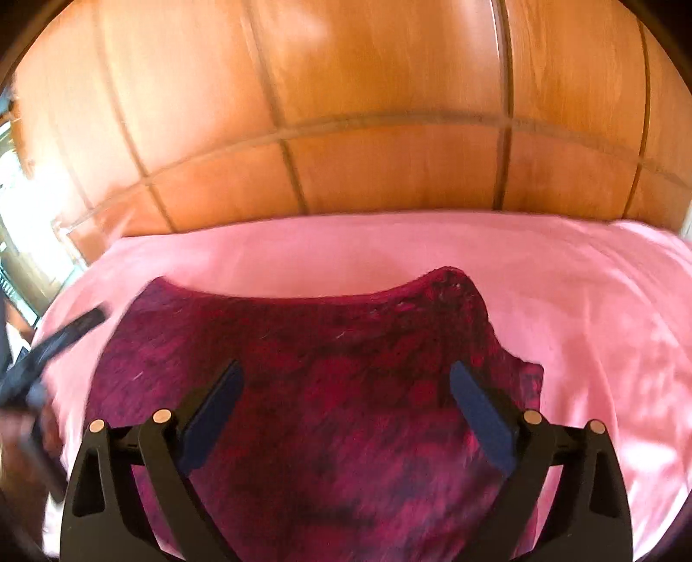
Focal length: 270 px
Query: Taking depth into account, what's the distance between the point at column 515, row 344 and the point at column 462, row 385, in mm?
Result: roughly 158mm
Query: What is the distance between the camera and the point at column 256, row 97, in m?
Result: roughly 0.358m
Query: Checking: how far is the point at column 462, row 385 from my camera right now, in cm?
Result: roughly 10.1cm
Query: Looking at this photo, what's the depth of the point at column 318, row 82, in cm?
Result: roughly 33.6cm
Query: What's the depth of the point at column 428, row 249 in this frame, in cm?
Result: roughly 35.1cm
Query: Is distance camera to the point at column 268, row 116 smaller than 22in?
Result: yes
